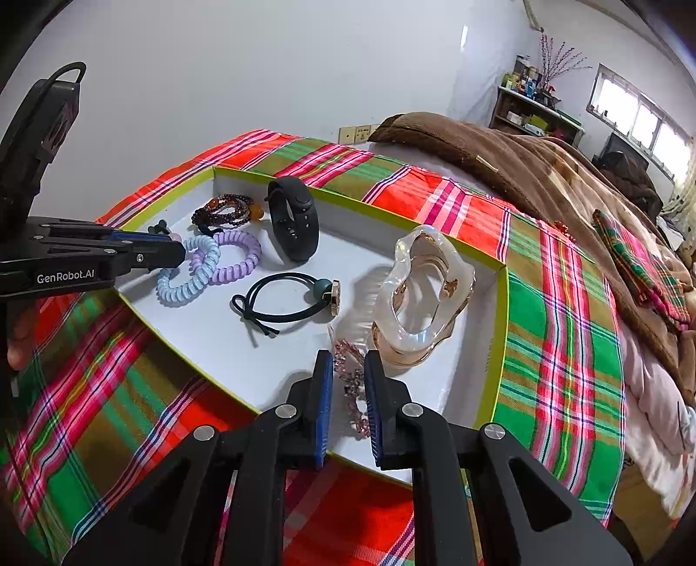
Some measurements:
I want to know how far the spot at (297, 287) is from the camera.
The camera is 6.9 inches from the spot at (297, 287).
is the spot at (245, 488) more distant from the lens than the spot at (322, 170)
Nope.
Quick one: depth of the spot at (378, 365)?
The depth is 4.1 inches.
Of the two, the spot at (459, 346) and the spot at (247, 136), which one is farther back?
That's the spot at (247, 136).
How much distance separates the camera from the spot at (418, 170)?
I'd say 11.9 inches.
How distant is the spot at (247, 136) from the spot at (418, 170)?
About 10.4 inches.
